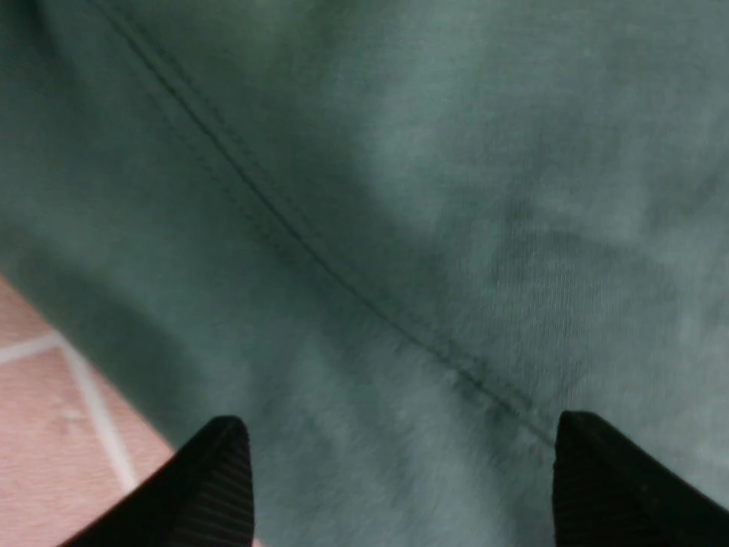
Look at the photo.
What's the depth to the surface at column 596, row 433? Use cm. 10.2 cm.
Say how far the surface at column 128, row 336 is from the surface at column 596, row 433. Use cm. 8.4 cm.
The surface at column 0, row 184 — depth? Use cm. 11.7 cm.
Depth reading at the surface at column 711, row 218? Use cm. 14.6 cm.
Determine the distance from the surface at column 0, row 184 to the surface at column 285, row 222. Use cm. 4.7 cm.
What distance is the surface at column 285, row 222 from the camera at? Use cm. 12.9 cm.
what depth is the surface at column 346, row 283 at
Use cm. 13.5 cm.
